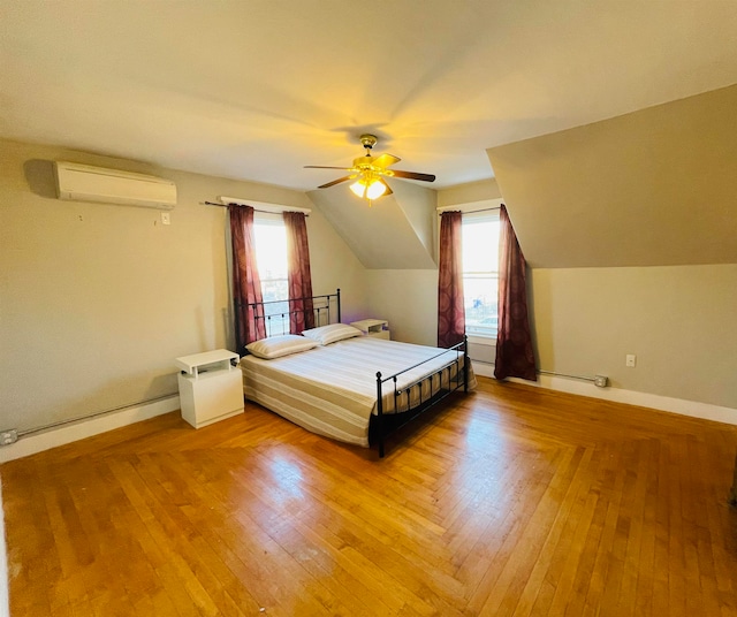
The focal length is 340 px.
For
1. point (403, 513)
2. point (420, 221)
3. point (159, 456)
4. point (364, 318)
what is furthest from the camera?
point (364, 318)

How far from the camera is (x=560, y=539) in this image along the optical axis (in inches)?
73.7

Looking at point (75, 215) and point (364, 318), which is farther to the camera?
point (364, 318)

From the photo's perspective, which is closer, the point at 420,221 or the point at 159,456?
the point at 159,456

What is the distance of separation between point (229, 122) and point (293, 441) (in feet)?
8.57

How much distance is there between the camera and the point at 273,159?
3299 millimetres

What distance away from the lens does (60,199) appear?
2910mm

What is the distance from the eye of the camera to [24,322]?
2803 mm

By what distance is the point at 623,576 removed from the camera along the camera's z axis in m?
1.64

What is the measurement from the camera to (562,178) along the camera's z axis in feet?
9.84

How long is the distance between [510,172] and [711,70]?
142 centimetres

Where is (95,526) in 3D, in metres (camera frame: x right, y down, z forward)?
(-1.66, 1.32, 2.05)

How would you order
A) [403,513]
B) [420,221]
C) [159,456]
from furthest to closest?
[420,221]
[159,456]
[403,513]

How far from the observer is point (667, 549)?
5.83ft

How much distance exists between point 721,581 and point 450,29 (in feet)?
9.35

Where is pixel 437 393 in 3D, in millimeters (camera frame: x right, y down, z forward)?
(717, 885, 3533)

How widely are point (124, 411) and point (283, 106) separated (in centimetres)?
318

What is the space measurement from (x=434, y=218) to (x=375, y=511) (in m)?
3.79

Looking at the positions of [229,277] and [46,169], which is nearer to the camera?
[46,169]

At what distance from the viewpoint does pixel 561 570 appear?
1.68 meters

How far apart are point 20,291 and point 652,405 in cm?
587

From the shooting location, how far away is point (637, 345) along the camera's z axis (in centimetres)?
346

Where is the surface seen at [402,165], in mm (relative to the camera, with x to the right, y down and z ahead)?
(360, -1521, 3582)
